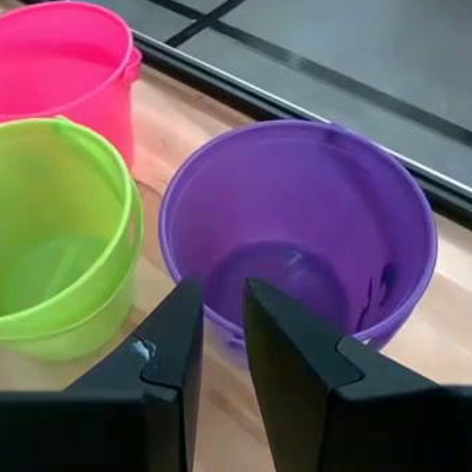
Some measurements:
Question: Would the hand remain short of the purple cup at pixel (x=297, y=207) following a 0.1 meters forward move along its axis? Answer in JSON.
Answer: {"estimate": true}

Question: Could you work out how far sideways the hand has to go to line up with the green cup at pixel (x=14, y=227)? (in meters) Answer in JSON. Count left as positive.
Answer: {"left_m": 0.150}

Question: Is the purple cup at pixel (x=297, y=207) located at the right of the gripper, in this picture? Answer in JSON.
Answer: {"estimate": true}

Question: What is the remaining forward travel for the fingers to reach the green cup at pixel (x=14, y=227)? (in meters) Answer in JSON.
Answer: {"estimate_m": 0.235}

